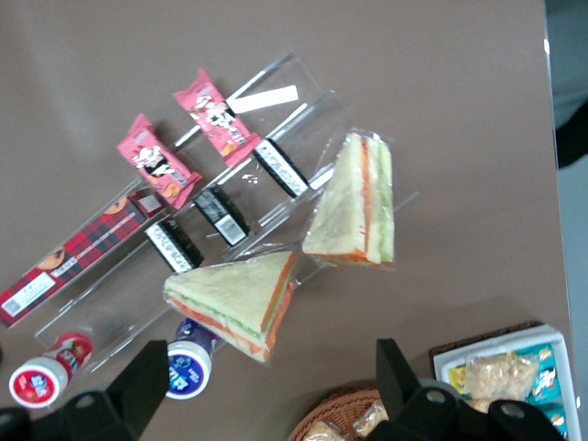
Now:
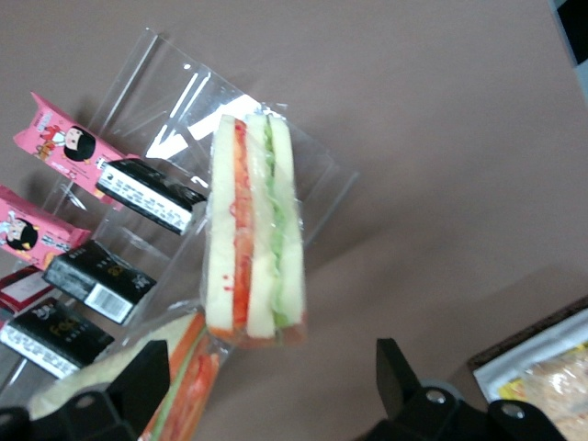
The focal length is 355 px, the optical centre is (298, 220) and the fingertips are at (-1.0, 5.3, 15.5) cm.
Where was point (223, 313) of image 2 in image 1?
[361, 244]
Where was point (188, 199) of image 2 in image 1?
[304, 177]
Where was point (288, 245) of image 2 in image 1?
[389, 221]
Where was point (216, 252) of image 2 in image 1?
[356, 212]
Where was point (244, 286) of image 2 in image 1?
[368, 234]
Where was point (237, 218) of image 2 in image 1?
[364, 197]
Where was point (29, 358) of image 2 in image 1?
[161, 252]
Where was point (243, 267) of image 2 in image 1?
[368, 225]
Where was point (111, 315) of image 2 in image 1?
[229, 238]
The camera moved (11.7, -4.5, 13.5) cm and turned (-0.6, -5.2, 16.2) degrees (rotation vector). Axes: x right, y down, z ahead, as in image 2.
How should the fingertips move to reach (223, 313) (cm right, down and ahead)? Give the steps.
Same point in image 1: (361, 244)
Lens distortion: small
With the camera's turn undone = (361, 244) rotated by (0.6, 5.2, -16.2) degrees = (398, 217)
Shift in x = 398 - 223 = 175 px
Pixels from centre = 398 - 298 = 100 px
Depth = (focal length · move right - pixels from centre · move ahead) / shift = (355 · 11.7 - 100 · 13.5) / 175 = (4153.5 - 1350) / 175 = 2803.5 / 175 = 16.0 cm
Right of the camera = (x - centre x) · depth / focal length = (223 - 298) · 16.0 / 355 = -3.4 cm
Down from the camera = (y - centre y) · depth / focal length = (313 - 220) · 16.0 / 355 = 4.2 cm
Offset = (right, down, depth) - fingertips = (-3.4, 4.2, 16.0) - (-1.0, 5.3, 15.5) = (-2.4, -1.1, 0.5) cm
Between the fingers? maybe
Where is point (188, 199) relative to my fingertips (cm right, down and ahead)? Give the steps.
Same point in image 1: (304, 177)
Lens distortion: small
With the camera's turn undone = (304, 177) rotated by (0.6, 5.2, -16.2) degrees = (323, 169)
Shift in x = 323 - 188 = 135 px
Pixels from centre = 323 - 298 = 25 px
Depth = (focal length · move right - pixels from centre · move ahead) / shift = (355 · 11.7 - 25 · 13.5) / 135 = (4153.5 - 337.5) / 135 = 3816 / 135 = 28.3 cm
Right of the camera = (x - centre x) · depth / focal length = (188 - 298) · 28.3 / 355 = -8.8 cm
Down from the camera = (y - centre y) · depth / focal length = (199 - 220) · 28.3 / 355 = -1.7 cm
Offset = (right, down, depth) - fingertips = (-8.8, -1.7, 28.3) - (-1.0, 5.3, 15.5) = (-7.8, -7.0, 12.8) cm
Between the fingers? no
